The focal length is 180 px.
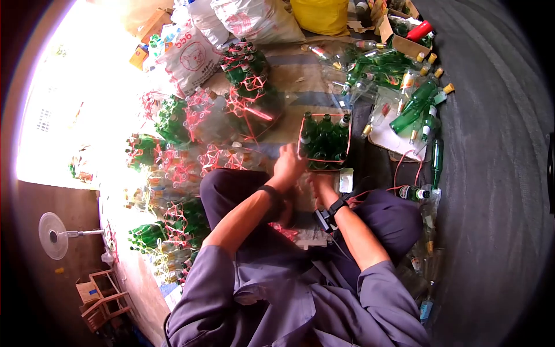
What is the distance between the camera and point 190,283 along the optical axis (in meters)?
0.211

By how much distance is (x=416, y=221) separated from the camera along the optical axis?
1.044ft

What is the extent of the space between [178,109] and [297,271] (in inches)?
38.46

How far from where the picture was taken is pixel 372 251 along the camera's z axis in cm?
31.0

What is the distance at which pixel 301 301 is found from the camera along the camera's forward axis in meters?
0.255

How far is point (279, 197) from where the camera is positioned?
452 mm

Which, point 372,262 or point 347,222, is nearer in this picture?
point 372,262

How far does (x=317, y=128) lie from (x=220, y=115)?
460 millimetres

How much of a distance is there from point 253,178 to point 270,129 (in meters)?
0.439

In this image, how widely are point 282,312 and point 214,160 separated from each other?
22.24 inches

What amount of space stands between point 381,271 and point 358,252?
0.077 metres

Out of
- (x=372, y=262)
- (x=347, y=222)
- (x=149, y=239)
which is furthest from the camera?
(x=149, y=239)

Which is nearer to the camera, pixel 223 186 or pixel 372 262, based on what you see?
pixel 372 262

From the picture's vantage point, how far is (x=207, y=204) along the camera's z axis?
1.371ft

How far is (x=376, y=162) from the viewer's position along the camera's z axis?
788mm

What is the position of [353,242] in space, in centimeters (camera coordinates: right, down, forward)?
(14.1, 15.0, 35.2)

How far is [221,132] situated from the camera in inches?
32.27

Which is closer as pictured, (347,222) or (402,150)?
(347,222)

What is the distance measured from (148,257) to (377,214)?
60.39 inches

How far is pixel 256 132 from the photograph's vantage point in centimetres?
80.2

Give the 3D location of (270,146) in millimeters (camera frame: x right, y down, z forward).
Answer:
(-95, -135, 862)

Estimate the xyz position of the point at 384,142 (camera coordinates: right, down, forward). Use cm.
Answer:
(46.2, -15.2, 76.8)

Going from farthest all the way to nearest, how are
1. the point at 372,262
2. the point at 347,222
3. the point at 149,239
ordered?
the point at 149,239 → the point at 347,222 → the point at 372,262
